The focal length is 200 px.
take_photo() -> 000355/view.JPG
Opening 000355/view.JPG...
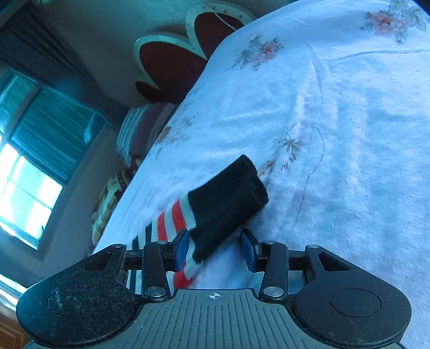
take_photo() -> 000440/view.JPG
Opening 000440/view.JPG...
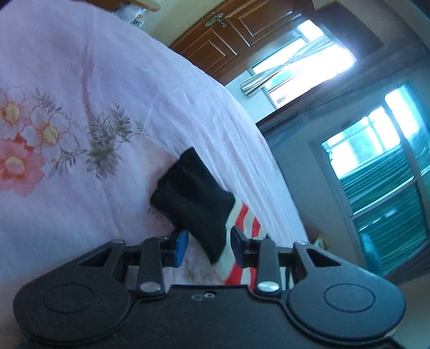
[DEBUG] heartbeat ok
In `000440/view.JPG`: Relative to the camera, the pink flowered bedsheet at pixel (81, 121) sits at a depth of 4.7 in.
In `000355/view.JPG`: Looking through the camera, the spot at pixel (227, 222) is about 5.7 in away.
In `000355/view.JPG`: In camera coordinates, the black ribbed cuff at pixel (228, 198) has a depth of 6.1 in.
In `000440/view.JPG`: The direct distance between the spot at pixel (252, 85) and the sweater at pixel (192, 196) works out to 134.0 in.
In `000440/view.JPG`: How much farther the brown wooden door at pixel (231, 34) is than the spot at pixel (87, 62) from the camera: 51.3 in.
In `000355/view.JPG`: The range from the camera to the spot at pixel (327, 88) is 5.7 in.
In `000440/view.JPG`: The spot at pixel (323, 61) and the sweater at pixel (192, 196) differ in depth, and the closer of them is the sweater at pixel (192, 196).
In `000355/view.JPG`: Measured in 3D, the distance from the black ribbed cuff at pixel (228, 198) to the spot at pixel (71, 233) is 76.3 in.
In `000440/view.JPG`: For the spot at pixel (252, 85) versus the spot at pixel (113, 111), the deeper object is the spot at pixel (252, 85).
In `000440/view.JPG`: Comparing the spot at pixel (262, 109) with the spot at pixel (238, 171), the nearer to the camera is the spot at pixel (238, 171).
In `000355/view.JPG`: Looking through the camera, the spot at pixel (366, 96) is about 4.4 in away.
